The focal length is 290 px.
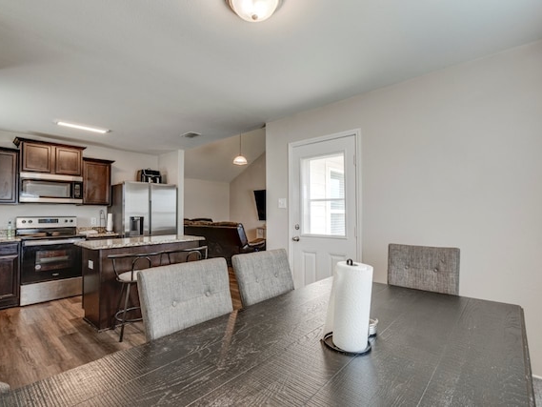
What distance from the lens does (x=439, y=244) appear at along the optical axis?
7.96 ft

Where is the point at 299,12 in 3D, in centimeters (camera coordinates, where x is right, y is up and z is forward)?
(16, 111, 170)

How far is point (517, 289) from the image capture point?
2.11m

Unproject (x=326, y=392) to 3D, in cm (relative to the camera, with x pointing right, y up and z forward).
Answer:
(14, -49, 77)

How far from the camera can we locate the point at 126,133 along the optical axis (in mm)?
4180

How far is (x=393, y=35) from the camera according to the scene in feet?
6.35

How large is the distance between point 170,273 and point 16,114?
354cm

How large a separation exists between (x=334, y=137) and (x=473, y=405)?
2.65 metres

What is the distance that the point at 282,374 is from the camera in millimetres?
845

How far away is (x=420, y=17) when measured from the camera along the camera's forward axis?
176 cm

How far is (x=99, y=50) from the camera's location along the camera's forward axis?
206cm

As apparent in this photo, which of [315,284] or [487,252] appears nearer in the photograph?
[315,284]

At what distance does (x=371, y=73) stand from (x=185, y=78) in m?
1.58

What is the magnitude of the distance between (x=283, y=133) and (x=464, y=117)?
1.84 meters

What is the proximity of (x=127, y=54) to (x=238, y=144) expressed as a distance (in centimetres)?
583

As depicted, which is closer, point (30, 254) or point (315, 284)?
point (315, 284)

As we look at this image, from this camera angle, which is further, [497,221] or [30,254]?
[30,254]

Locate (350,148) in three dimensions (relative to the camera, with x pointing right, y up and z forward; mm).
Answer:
(800, 561, 2982)

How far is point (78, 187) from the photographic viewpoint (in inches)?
172

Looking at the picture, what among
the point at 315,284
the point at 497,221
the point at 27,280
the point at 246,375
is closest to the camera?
the point at 246,375

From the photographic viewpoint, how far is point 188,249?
3.29 metres

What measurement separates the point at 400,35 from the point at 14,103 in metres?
3.69

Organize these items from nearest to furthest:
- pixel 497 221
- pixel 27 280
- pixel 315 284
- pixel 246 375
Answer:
pixel 246 375 → pixel 315 284 → pixel 497 221 → pixel 27 280
